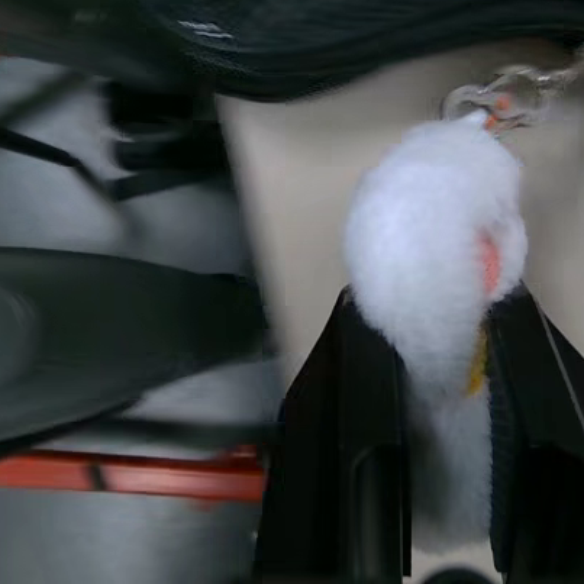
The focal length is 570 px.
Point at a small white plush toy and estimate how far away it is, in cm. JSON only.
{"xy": [434, 228], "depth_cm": 7.0}
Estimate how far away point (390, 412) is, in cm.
6.0
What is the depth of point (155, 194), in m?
0.886
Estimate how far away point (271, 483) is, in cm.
6.0
